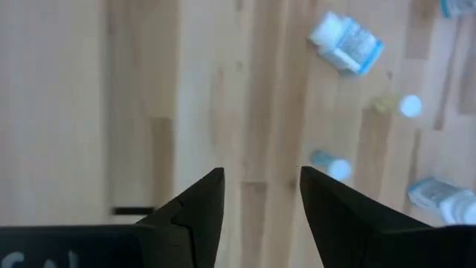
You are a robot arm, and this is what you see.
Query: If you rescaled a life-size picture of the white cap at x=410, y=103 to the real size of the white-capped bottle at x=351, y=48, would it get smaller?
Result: no
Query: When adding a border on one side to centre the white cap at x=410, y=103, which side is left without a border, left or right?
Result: left
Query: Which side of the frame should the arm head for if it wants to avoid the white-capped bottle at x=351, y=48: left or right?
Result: left
